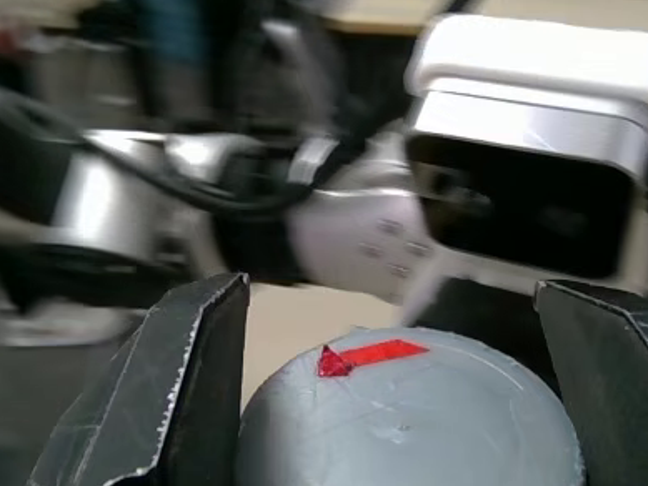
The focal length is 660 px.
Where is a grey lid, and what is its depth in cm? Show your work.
Pixel: (425, 471)
Endpoints: (239, 437), (583, 480)
Apparent size = sqrt((583 - 239)**2 + (480 - 437)**2) = 347 px
True size ~ 4.3 cm
Depth = focal length * true size / apparent size = 660 * 4.3 / 347 = 8.2 cm
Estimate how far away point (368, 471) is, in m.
0.080
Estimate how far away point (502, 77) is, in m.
0.122
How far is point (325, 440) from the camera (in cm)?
8.4
